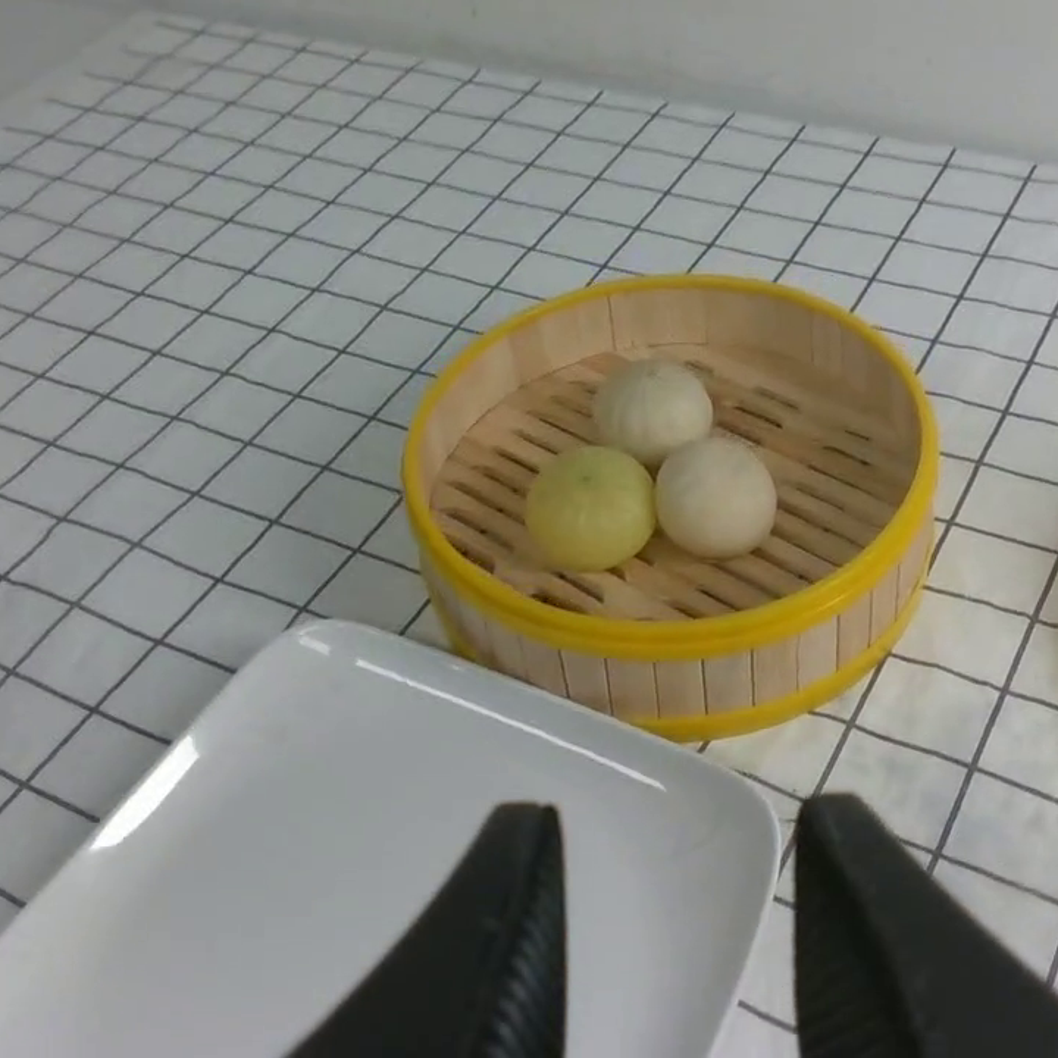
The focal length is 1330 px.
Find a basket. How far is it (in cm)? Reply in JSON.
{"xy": [701, 648], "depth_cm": 48.5}
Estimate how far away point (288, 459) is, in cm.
67.2
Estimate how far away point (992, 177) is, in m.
0.79
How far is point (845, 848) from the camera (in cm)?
10.3
